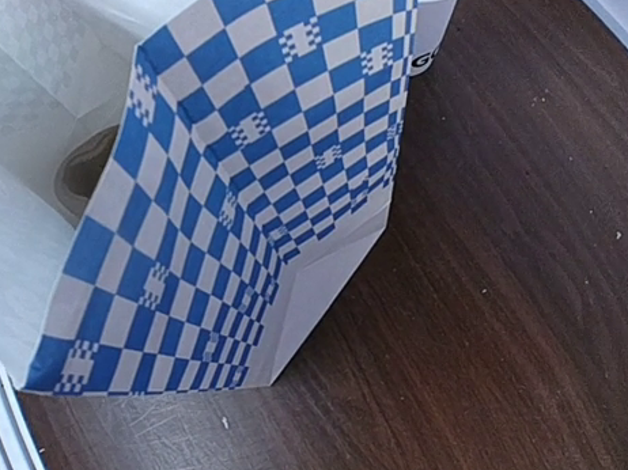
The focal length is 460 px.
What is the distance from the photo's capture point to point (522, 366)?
318mm

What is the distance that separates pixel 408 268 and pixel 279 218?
16.9 centimetres

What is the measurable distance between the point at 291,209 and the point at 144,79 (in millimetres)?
123

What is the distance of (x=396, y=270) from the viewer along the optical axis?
348mm

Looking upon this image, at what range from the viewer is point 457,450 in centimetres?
30.6

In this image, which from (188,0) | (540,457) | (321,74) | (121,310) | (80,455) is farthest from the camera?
(80,455)

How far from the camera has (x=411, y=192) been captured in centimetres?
36.3

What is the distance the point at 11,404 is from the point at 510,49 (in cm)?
58.0

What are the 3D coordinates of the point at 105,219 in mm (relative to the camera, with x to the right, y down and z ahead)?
(-44, -4, 90)

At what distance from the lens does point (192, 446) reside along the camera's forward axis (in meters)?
0.33

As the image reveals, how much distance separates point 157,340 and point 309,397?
22.4 cm

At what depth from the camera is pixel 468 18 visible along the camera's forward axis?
405 millimetres

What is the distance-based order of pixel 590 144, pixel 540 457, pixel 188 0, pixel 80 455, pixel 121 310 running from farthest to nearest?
pixel 590 144 → pixel 80 455 → pixel 540 457 → pixel 188 0 → pixel 121 310

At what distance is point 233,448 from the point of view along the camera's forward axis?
0.32m

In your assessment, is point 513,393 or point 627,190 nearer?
point 513,393

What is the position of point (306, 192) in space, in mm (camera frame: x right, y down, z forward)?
(-3, -19, 203)

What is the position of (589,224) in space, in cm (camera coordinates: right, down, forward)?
(23.1, -1.2, 34.1)

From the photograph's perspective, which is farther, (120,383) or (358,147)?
(358,147)

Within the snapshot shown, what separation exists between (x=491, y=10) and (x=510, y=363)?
33.5 centimetres

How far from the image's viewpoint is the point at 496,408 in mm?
312

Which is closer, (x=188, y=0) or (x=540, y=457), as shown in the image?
(x=188, y=0)

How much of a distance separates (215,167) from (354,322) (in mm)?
225

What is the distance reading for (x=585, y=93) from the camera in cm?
37.3
